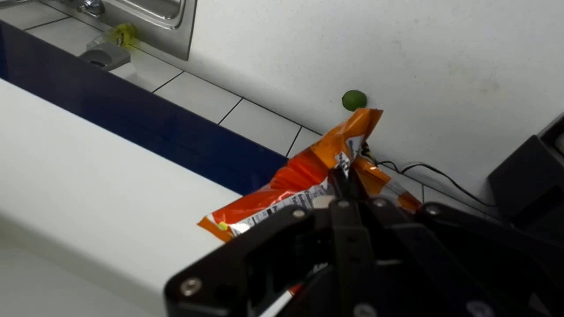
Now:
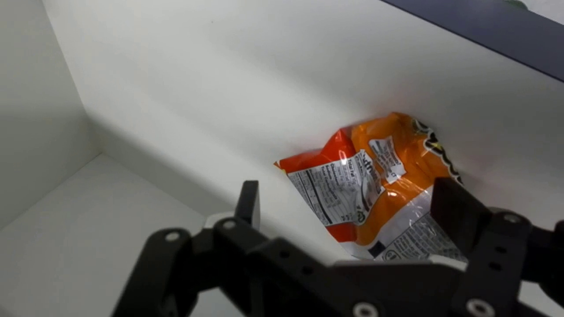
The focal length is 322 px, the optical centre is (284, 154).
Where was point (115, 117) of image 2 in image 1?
[8, 208]
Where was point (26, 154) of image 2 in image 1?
out of view
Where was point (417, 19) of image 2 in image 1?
[190, 171]
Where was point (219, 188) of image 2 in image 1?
[102, 262]
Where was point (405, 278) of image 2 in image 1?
on the gripper
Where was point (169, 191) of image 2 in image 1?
[61, 266]
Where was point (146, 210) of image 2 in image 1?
[37, 285]
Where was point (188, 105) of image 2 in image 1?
[69, 203]
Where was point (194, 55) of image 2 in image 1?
[70, 174]
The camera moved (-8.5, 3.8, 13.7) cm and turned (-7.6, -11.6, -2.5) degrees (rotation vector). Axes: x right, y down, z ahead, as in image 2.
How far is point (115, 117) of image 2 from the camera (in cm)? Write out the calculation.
Match in image 1: (8, 208)
Lens distortion: small
Without the rotation = (8, 208) rotated by (7.6, 11.6, 2.5) degrees = (107, 151)
Parallax in y = 151 - 117 = 34 px
Pixels from centre = 151 - 154 = -3 px
Depth = (focal length * move down - pixels from centre * move ahead) / parallax = (322 * 3.8 - (-3) * 13.7) / 34 = (1223.6 - (-41.1)) / 34 = 1264.7 / 34 = 37.2 cm
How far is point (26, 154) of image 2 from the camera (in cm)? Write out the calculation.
Match in image 1: out of view, so can't triangulate
Estimated depth ≈ 34.7 cm
